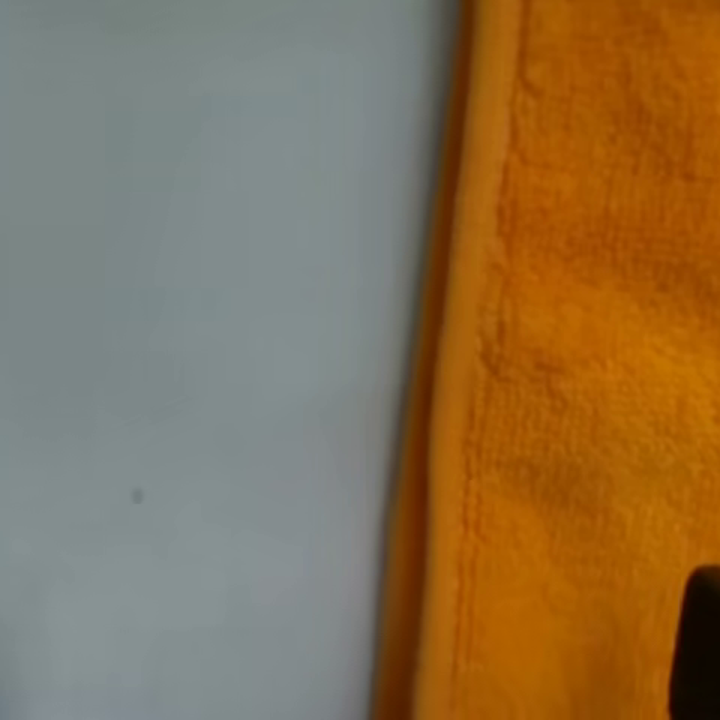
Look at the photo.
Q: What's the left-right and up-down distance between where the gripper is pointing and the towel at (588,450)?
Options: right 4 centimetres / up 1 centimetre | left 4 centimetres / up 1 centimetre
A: right 4 centimetres / up 1 centimetre
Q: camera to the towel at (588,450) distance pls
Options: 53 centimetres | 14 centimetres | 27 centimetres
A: 14 centimetres
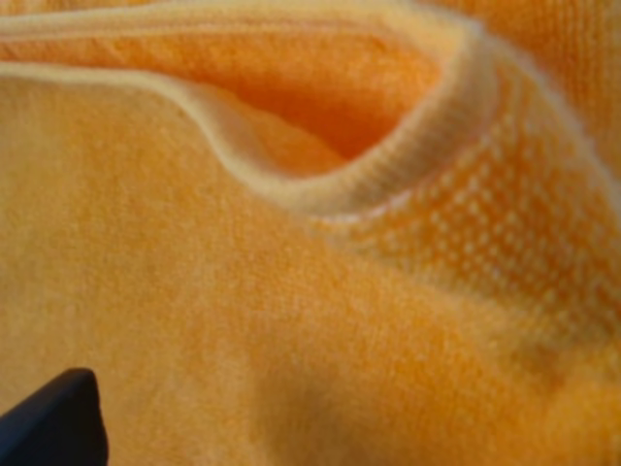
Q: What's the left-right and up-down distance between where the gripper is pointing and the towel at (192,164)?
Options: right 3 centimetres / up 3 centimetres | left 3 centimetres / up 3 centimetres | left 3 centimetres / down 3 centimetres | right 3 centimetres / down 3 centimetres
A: left 3 centimetres / up 3 centimetres
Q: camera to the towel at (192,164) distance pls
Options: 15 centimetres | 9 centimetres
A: 15 centimetres
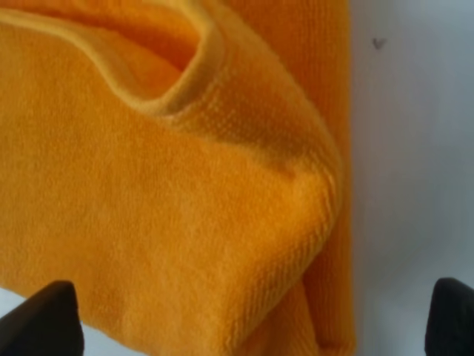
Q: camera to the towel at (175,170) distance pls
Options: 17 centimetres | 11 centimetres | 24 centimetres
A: 17 centimetres
